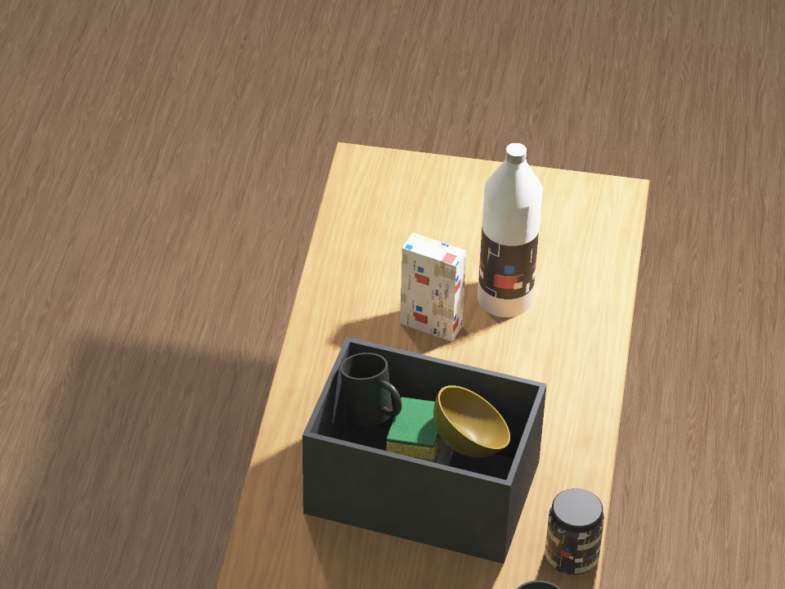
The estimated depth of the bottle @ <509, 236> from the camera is 3.49 m.
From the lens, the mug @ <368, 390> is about 3.26 m away.
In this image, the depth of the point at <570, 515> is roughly 3.19 m.
